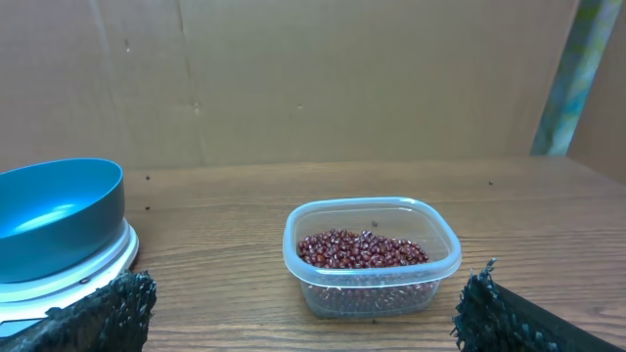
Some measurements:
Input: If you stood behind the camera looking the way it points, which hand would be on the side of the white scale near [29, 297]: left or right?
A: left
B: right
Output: A
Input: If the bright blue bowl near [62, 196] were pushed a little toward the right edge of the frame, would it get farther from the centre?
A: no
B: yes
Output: A
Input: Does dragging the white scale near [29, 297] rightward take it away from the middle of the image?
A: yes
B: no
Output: B
